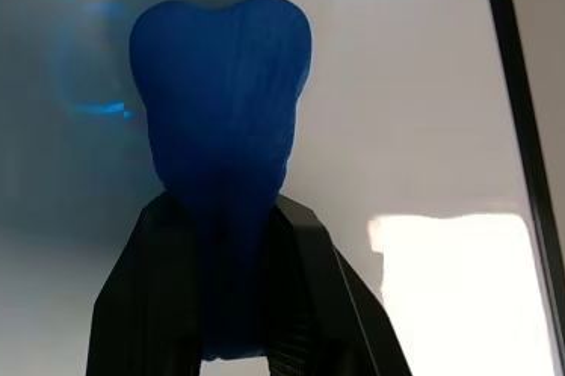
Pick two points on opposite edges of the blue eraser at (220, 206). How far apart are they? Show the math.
Physical size ~ 7.3 cm
Endpoints: (220, 9), (220, 357)
Size in the image = 357 - 9 = 348 px
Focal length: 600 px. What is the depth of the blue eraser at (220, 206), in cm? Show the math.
Depth = focal length * physical size / size in the image = 600 * 7.3 / 348 = 12.6 cm
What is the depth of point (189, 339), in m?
0.09
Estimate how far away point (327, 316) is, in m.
0.09
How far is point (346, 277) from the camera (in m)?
0.10
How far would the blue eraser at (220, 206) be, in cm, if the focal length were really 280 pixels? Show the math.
Depth = focal length * physical size / size in the image = 280 * 7.3 / 348 = 5.9 cm
